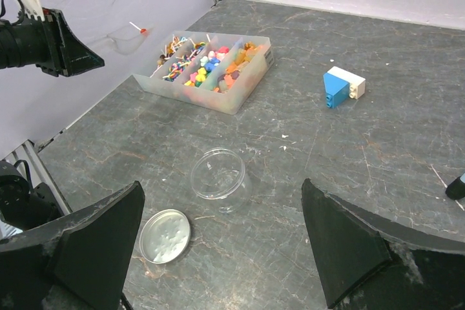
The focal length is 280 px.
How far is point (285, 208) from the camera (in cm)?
40.0
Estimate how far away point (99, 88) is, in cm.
80.8
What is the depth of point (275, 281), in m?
0.349
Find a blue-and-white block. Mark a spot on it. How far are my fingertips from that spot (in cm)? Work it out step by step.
Where the fingertips would meet: at (221, 187), depth ≈ 15.0 cm
Blue-and-white block: at (337, 86), depth ≈ 46.2 cm
Ahead = object depth - fingertip depth = 46.2 - 15.0 = 31.2 cm
Right of the fingertips ≈ 18.9 cm
Down from the fingertips ≈ -13.2 cm
Straight-line distance = sqrt(ahead^2 + right^2 + down^2) = sqrt(31.2^2 + 18.9^2 + (-13.2)^2) = 38.8 cm
